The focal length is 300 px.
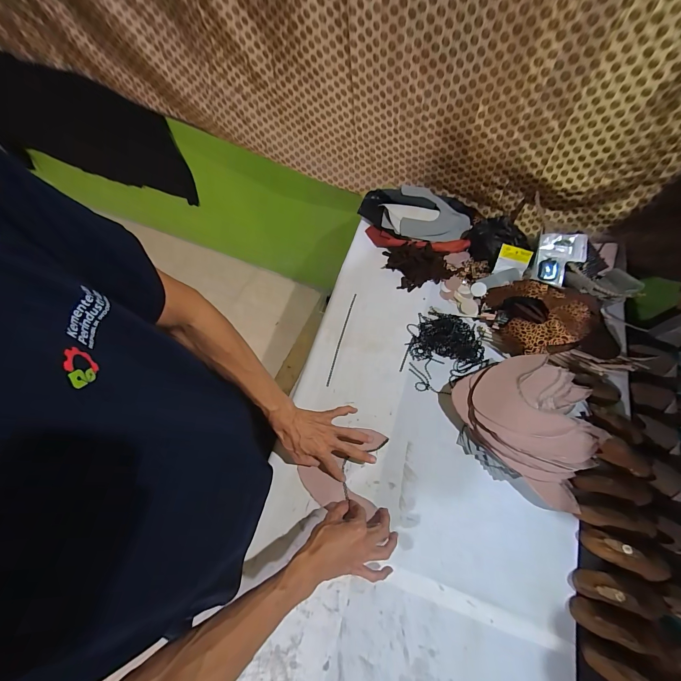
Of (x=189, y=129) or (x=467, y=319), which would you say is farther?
(x=189, y=129)

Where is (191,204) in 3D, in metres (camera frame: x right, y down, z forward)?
(-0.730, -0.664, 1.480)

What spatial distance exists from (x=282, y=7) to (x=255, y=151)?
384mm

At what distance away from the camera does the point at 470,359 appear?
2.216 ft

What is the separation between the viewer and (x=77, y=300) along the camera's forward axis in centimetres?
20.4

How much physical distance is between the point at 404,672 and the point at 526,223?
3.372ft

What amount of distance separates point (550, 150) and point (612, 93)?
0.405 feet

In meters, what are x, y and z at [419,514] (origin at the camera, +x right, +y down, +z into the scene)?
(0.145, 0.320, 0.555)

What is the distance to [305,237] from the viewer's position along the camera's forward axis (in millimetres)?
1433

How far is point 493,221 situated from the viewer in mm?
753

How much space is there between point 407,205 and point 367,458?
2.150ft

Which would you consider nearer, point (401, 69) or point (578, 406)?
point (578, 406)

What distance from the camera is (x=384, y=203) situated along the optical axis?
32.72 inches

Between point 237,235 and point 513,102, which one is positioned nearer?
point 513,102

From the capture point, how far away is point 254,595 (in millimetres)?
370

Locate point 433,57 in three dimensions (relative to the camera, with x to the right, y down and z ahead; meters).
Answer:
(0.188, -0.571, 0.611)

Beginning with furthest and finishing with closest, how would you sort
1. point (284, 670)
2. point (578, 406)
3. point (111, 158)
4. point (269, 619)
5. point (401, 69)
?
point (111, 158)
point (401, 69)
point (578, 406)
point (284, 670)
point (269, 619)

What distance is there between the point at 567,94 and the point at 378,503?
2.814 ft

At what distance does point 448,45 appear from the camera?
58.8 centimetres

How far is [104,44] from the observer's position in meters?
0.92

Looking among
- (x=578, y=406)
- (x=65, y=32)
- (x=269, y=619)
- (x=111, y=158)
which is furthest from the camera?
(x=111, y=158)

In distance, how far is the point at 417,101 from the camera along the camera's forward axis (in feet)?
2.28

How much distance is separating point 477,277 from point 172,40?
1030mm
